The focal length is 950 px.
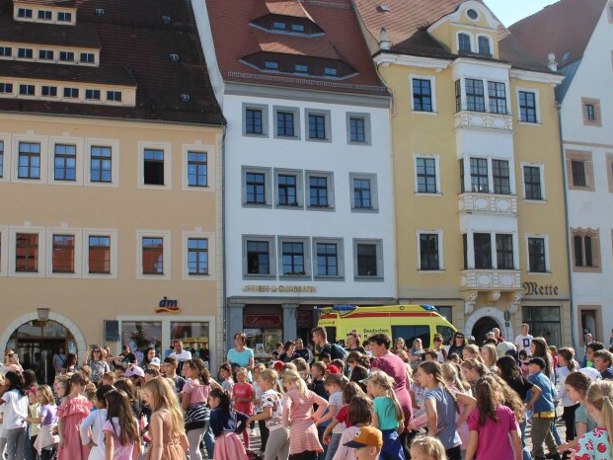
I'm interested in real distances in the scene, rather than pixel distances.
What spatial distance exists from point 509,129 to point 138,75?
1440 centimetres

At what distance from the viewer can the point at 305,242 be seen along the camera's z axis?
3367cm

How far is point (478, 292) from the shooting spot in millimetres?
35810

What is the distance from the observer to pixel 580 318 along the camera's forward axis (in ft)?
125

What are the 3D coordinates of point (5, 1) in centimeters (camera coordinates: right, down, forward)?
(-1094, -830, 3481)

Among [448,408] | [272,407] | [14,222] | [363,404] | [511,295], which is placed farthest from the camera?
[511,295]

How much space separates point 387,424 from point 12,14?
2804cm

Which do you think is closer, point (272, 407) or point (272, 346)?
point (272, 407)

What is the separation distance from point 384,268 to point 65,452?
2335 centimetres

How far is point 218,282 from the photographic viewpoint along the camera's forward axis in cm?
3235

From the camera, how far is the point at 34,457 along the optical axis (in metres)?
15.5

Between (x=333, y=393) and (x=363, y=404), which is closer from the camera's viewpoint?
(x=363, y=404)

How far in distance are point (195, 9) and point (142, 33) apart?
301 centimetres

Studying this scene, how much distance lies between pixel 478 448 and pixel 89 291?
77.8ft

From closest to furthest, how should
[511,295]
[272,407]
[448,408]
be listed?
[448,408]
[272,407]
[511,295]

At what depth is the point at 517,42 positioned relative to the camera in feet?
136

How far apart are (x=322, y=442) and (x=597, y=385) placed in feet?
28.9

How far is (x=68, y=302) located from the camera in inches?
1211

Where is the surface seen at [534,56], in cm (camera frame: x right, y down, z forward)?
(1031, -783, 4290)

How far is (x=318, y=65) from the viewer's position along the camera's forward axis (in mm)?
35336

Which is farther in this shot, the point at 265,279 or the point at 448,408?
the point at 265,279

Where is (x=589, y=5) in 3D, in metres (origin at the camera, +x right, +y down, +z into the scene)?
(12.65, -10.03, 42.31)

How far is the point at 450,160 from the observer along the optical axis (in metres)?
36.4
